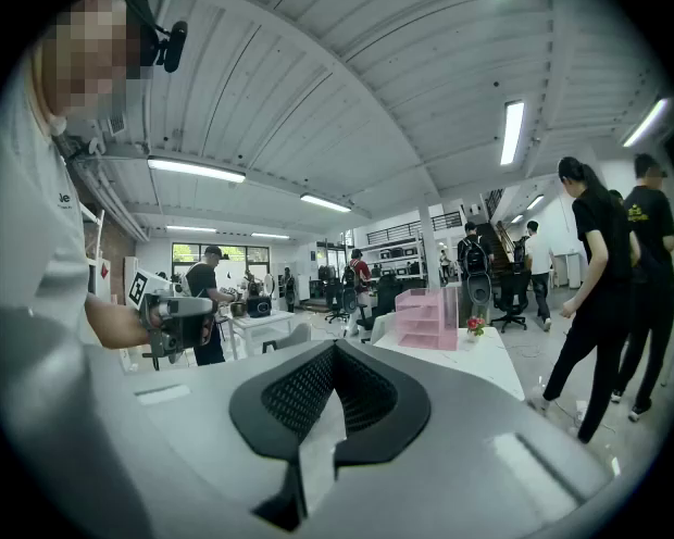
nearer the camera, the point at 284,172 or the point at 462,335 - The point at 462,335.
depth to the point at 229,197 - 2.80 m.
the point at 353,162 camera distance - 2.26 m.
the point at 249,215 distance from viewpoint - 3.85 m.
camera-to-point at 438,221 distance - 7.72 m.
the point at 220,180 depth - 2.20 m.
